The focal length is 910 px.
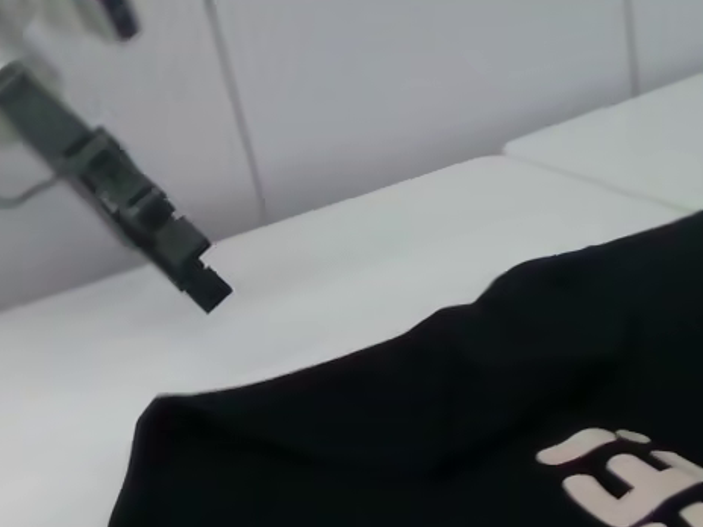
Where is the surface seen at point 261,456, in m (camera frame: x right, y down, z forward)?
(-0.045, 0.096, 0.453)

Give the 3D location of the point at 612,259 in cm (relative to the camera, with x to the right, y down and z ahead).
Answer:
(16.6, -0.2, 59.3)

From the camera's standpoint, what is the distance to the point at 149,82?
79.6 centimetres

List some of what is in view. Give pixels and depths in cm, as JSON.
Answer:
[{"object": "white wall", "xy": [435, 31], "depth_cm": 87.3}, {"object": "shirt", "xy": [435, 483], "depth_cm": 41.1}]

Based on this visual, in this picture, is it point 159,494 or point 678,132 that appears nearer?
point 159,494

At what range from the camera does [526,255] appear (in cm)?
63.5

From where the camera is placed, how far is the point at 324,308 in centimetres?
61.7

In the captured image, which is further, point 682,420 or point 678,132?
point 678,132

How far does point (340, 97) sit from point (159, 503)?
1.679ft

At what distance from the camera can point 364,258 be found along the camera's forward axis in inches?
27.10

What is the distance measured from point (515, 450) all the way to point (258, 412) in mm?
138

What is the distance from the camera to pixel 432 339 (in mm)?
531

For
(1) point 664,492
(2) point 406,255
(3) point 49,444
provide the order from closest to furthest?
(1) point 664,492 → (3) point 49,444 → (2) point 406,255

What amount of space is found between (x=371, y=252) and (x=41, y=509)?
1.056ft

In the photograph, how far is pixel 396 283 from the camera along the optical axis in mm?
632

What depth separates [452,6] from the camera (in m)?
0.872

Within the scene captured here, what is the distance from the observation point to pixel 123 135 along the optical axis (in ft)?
2.633

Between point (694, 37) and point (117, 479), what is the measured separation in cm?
77.7
